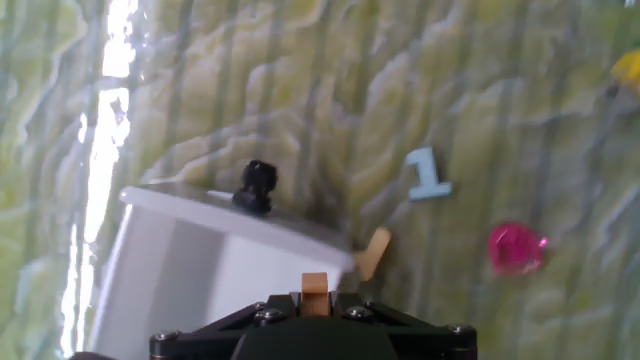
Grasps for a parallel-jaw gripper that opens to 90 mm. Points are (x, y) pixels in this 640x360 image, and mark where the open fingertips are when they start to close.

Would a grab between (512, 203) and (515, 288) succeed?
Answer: Yes

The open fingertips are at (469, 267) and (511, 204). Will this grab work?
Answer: No

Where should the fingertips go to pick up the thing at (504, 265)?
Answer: [[489, 280], [532, 217]]

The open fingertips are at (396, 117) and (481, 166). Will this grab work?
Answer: No

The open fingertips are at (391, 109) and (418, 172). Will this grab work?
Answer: No

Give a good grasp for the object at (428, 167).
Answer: [[408, 209], [435, 136]]

